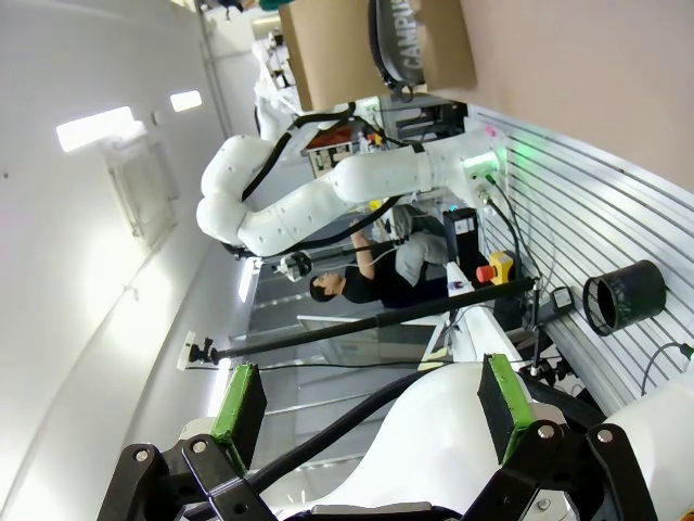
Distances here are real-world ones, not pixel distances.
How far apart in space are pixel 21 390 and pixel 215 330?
2.29 metres

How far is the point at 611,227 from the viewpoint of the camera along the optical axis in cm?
51.0

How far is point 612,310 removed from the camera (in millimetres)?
448

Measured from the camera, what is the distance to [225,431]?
104 millimetres

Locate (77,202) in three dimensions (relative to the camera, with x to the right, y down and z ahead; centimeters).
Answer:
(-159.3, -39.2, 194.1)

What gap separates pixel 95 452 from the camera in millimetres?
1618

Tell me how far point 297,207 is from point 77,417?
170.1cm

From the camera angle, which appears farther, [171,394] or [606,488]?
[171,394]

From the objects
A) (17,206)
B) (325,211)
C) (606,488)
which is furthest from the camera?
(17,206)

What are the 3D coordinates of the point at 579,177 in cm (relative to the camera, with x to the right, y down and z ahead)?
(38.4, -15.1, 56.3)

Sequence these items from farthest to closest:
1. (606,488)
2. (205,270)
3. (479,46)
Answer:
1. (205,270)
2. (479,46)
3. (606,488)

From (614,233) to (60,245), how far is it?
2309mm

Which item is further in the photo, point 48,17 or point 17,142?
point 48,17

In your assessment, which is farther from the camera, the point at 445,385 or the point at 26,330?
the point at 26,330

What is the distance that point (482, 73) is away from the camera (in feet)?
1.72

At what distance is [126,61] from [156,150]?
0.87 m

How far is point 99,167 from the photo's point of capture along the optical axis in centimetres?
220.6

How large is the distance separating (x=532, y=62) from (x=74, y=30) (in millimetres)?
3029

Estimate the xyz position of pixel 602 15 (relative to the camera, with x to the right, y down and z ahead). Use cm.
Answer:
(21.9, -21.7, 23.7)

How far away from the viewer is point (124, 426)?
6.256ft

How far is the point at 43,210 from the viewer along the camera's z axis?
1.64m

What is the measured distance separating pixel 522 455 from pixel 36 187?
7.574 ft

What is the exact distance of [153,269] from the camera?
2.70 meters
